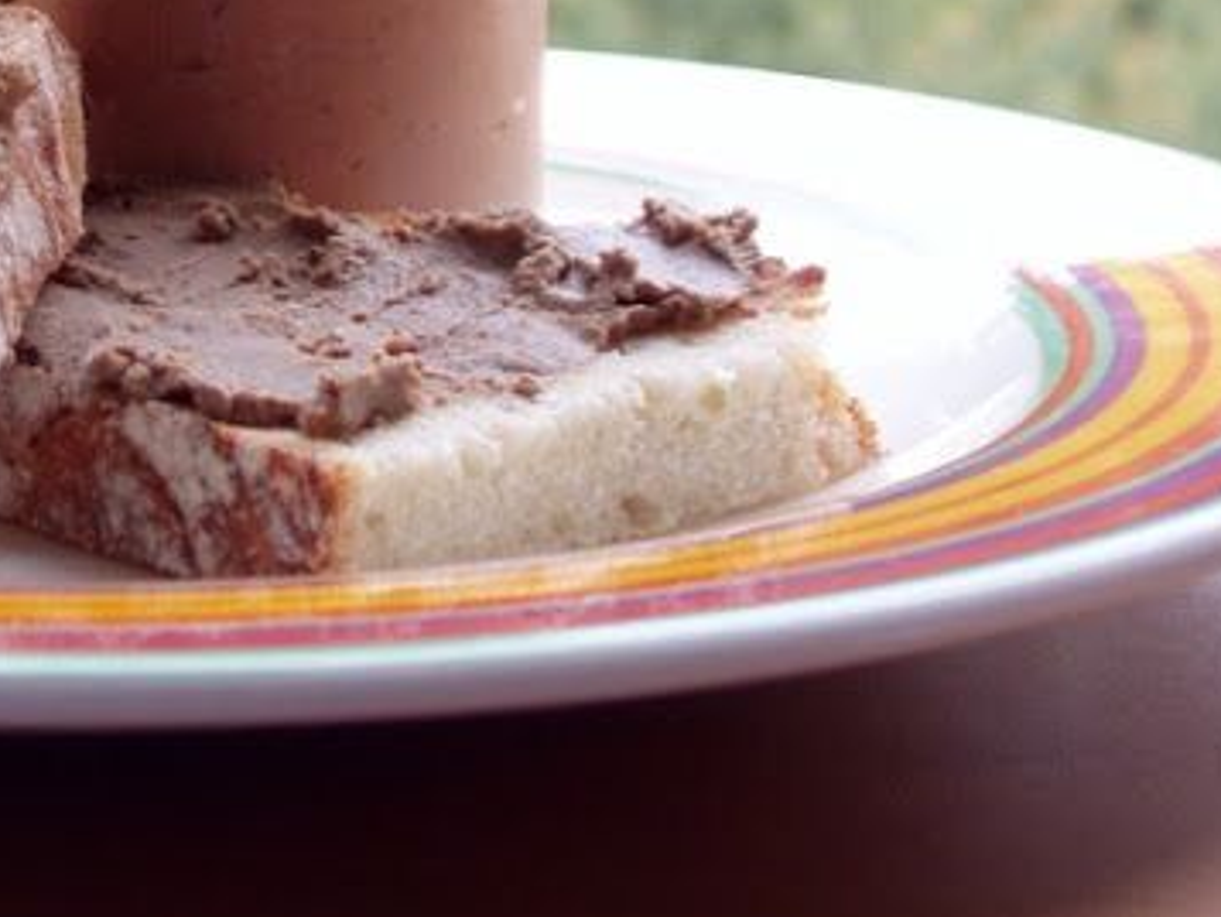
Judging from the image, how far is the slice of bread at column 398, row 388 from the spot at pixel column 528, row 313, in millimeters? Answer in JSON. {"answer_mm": 35}
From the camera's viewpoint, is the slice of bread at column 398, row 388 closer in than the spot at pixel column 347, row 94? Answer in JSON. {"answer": true}
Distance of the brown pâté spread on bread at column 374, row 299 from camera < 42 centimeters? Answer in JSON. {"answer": false}
